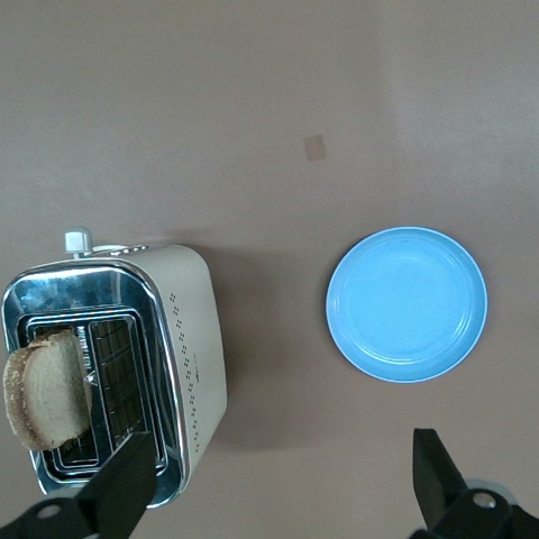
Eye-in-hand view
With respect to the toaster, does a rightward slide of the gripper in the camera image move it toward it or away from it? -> away from it
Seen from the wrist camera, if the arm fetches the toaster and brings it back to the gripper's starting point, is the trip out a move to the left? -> yes
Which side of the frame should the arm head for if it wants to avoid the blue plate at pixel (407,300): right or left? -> left
